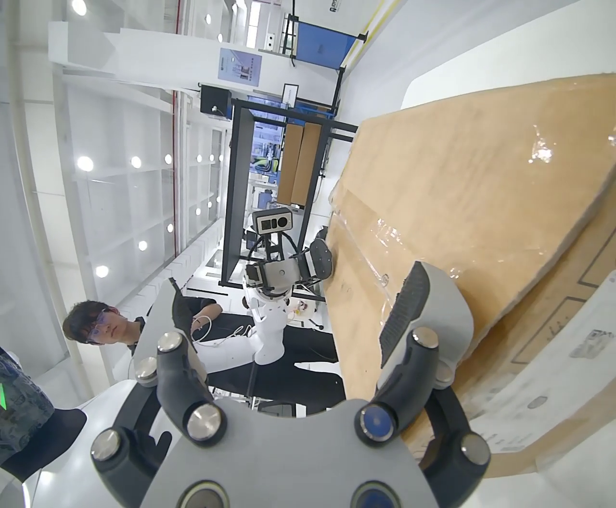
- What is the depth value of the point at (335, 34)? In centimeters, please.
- 297.9 centimeters
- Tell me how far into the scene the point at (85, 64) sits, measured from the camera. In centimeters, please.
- 305.5 centimeters
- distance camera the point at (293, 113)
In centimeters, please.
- 80.3 centimeters
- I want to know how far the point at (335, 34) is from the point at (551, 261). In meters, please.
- 4.138 meters
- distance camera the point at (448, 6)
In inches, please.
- 52.1 inches
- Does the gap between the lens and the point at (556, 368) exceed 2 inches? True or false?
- True
